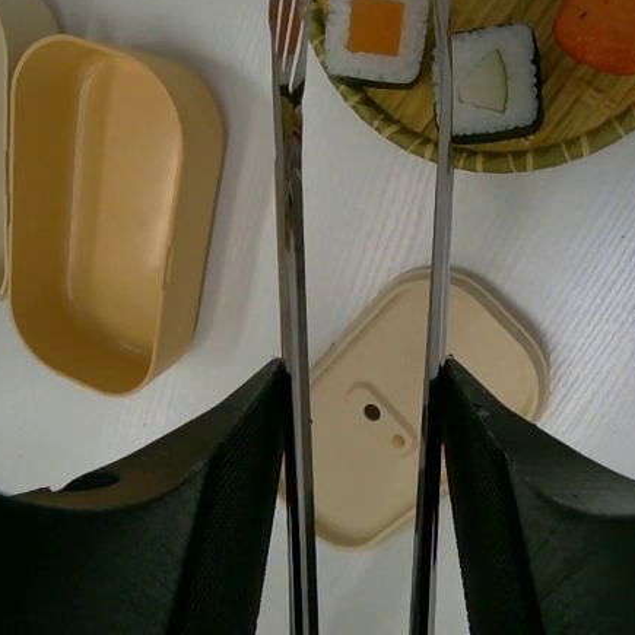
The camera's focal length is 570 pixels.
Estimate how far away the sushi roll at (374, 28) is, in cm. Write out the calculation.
True size ≈ 4.0 cm
Edge pixels: (326, 24), (425, 33)
Apparent size = √((425 - 326)² + (33 - 24)²) = 99 px
Distance = focal length × true size / apparent size = 570 × 4.0 / 99 = 23.0 cm
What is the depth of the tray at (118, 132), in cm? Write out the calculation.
True size ≈ 10.9 cm
Edge pixels: (13, 207), (210, 226)
Apparent size = √((210 - 13)² + (226 - 207)²) = 198 px
Distance = focal length × true size / apparent size = 570 × 10.9 / 198 = 31.4 cm
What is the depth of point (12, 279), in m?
0.323
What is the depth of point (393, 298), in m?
0.295
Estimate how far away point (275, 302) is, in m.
0.324
